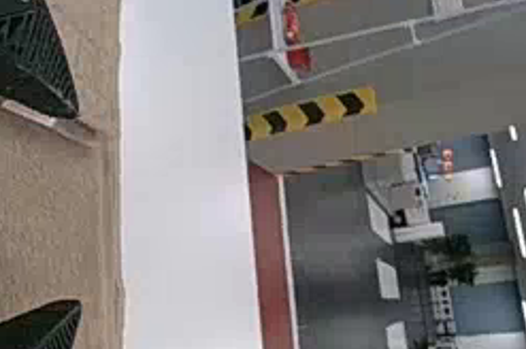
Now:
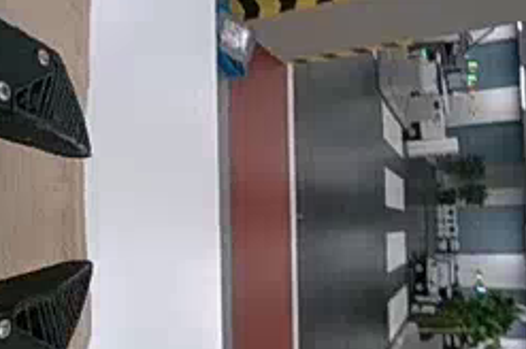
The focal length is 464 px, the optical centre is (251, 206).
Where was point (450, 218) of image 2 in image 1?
[444, 299]
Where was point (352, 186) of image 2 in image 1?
[346, 279]
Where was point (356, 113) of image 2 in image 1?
[343, 209]
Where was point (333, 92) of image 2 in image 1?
[321, 192]
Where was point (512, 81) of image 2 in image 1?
[484, 163]
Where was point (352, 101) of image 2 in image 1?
[337, 196]
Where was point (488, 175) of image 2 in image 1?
[475, 253]
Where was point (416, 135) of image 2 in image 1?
[401, 221]
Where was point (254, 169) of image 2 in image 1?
hidden
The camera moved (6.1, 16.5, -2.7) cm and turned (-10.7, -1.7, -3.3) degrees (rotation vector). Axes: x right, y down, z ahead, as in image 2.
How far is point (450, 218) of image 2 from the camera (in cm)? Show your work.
In image 1: (444, 299)
Lens distortion: small
Corrected for the turn = (444, 299) rotated by (10.7, 1.7, 3.3) degrees = (453, 223)
Parallax in y = 223 - 218 = 5 px, too small to triangulate
Depth by eye ≈ 1265.0 cm
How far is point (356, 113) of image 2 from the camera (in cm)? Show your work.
In image 1: (343, 209)
Lens distortion: small
Corrected for the turn = (343, 209) rotated by (10.7, 1.7, 3.3) degrees = (361, 127)
Parallax in y = 127 - 113 = 14 px
Pixels from centre = 127 - 206 = -79 px
Depth = (focal length * move down - pixels from centre * move ahead) / parallax = (464 * 16.5 - (-79) * (-2.7)) / 14 = (7656 - 213.3) / 14 = 7442.7 / 14 = 531.6 cm
